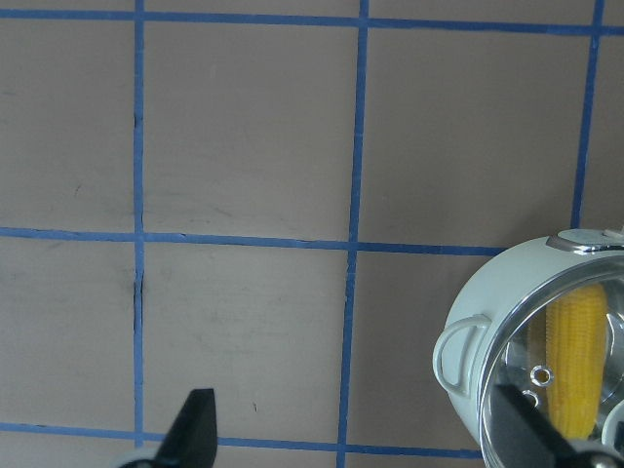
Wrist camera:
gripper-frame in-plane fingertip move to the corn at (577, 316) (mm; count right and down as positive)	(224, 41)
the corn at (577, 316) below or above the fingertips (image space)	above
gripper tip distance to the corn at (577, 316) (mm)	332
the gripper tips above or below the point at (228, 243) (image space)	below
